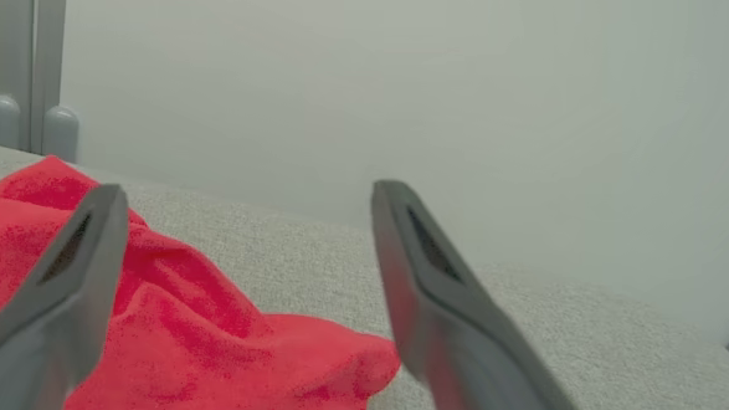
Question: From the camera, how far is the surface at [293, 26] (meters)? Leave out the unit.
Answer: 0.628

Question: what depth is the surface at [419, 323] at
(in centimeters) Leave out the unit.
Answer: 8.8

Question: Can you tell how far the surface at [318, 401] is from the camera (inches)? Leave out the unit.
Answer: 9.4

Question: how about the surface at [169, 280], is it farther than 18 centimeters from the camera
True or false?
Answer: true

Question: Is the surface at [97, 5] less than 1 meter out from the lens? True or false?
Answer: true

